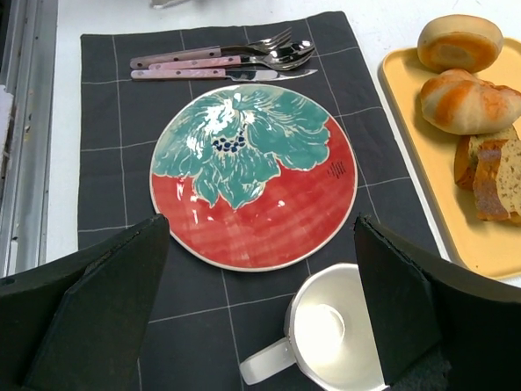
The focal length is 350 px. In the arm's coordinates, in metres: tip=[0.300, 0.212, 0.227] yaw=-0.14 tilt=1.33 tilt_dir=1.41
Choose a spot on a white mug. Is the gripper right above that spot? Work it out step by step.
White mug: pixel (333, 337)
Spot straight below the gripper: (252, 291)
Offset right in the picture ~ 0.074 m
Offset up in the picture ~ -0.041 m
Picture right, in the arm's axes = (cos(yaw), sin(yaw)) = (cos(-0.14), sin(-0.14)) = (0.990, -0.140)
Picture up, in the arm's axes = (-sin(yaw), cos(yaw)) = (0.140, 0.990)
Move = offset right * picture right + offset up * picture up = 0.074 * (0.990, -0.140) + (-0.041) * (0.140, 0.990) = (0.068, -0.051) m
Target = tip + move = (0.300, 0.212) + (0.068, -0.051) = (0.368, 0.161) m
Distance to move = sqrt(0.068**2 + (-0.051)**2) = 0.085 m
Lined up (within 0.02 m)? 0.085 >= 0.02, so no
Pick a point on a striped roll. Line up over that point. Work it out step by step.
Striped roll: pixel (472, 100)
Spot straight below the gripper: (252, 291)
Offset right in the picture ~ 0.229 m
Offset up in the picture ~ 0.191 m
Picture right, in the arm's axes = (cos(yaw), sin(yaw)) = (cos(-0.14), sin(-0.14)) = (0.990, -0.140)
Picture up, in the arm's axes = (-sin(yaw), cos(yaw)) = (0.140, 0.990)
Move = offset right * picture right + offset up * picture up = 0.229 * (0.990, -0.140) + 0.191 * (0.140, 0.990) = (0.253, 0.157) m
Target = tip + move = (0.300, 0.212) + (0.253, 0.157) = (0.553, 0.369) m
Distance to move = sqrt(0.253**2 + 0.157**2) = 0.298 m
Lined up already (within 0.02 m)? 0.298 >= 0.02, so no
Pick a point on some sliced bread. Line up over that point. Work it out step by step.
Sliced bread: pixel (513, 181)
Spot straight below the gripper: (252, 291)
Offset right in the picture ~ 0.260 m
Offset up in the picture ~ 0.103 m
Picture right, in the arm's axes = (cos(yaw), sin(yaw)) = (cos(-0.14), sin(-0.14)) = (0.990, -0.140)
Picture up, in the arm's axes = (-sin(yaw), cos(yaw)) = (0.140, 0.990)
Move = offset right * picture right + offset up * picture up = 0.260 * (0.990, -0.140) + 0.103 * (0.140, 0.990) = (0.272, 0.066) m
Target = tip + move = (0.300, 0.212) + (0.272, 0.066) = (0.572, 0.278) m
Distance to move = sqrt(0.272**2 + 0.066**2) = 0.280 m
Lined up already (within 0.02 m)? 0.280 >= 0.02, so no
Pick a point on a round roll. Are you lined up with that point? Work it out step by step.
Round roll: pixel (460, 42)
Spot straight below the gripper: (252, 291)
Offset right in the picture ~ 0.235 m
Offset up in the picture ~ 0.274 m
Picture right, in the arm's axes = (cos(yaw), sin(yaw)) = (cos(-0.14), sin(-0.14)) = (0.990, -0.140)
Picture up, in the arm's axes = (-sin(yaw), cos(yaw)) = (0.140, 0.990)
Move = offset right * picture right + offset up * picture up = 0.235 * (0.990, -0.140) + 0.274 * (0.140, 0.990) = (0.271, 0.238) m
Target = tip + move = (0.300, 0.212) + (0.271, 0.238) = (0.571, 0.450) m
Distance to move = sqrt(0.271**2 + 0.238**2) = 0.361 m
Lined up (within 0.02 m)? 0.361 >= 0.02, so no
